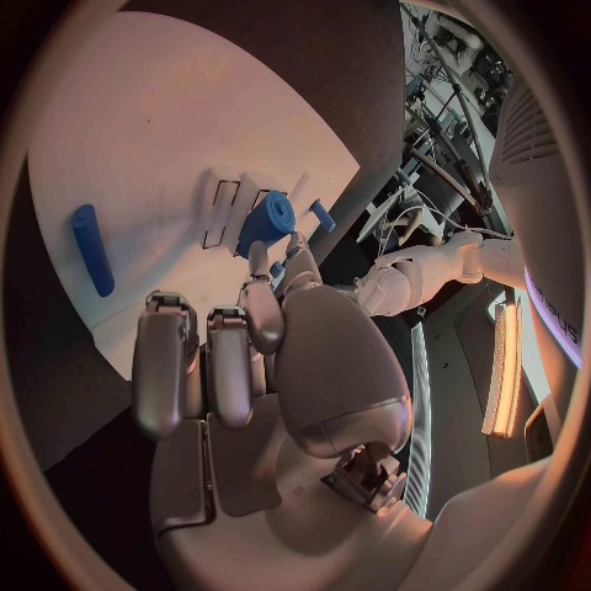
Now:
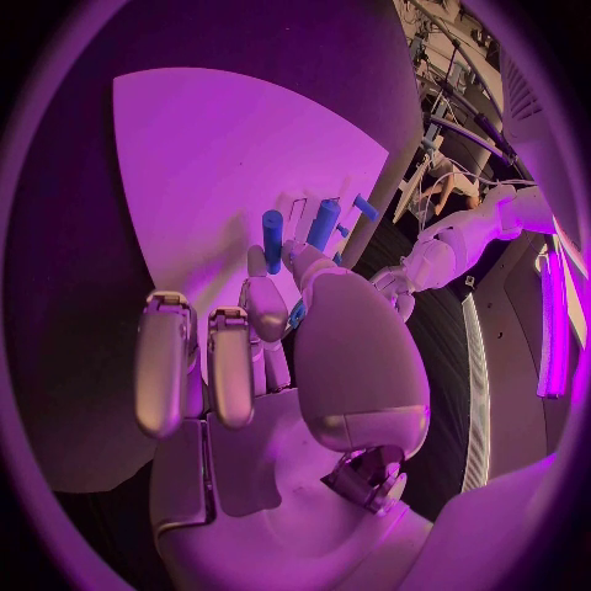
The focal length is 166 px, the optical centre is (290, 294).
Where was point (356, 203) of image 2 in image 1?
[313, 209]
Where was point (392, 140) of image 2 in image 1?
[366, 156]
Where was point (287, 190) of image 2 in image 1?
[218, 167]
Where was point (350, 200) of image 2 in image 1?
[306, 202]
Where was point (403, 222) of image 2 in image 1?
[366, 244]
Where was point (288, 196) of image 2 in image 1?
[216, 174]
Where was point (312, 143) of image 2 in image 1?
[258, 117]
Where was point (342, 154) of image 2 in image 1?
[301, 146]
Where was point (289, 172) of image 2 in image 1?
[222, 146]
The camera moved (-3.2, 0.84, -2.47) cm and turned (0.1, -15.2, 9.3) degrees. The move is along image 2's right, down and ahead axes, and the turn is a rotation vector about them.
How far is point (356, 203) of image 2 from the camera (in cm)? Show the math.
Same point in image 1: (313, 209)
Lens distortion: too large to triangulate
Depth by eye ≈ 24.6 cm
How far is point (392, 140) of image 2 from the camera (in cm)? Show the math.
Same point in image 1: (366, 156)
Lens distortion: too large to triangulate
Depth by eye ≈ 23.8 cm
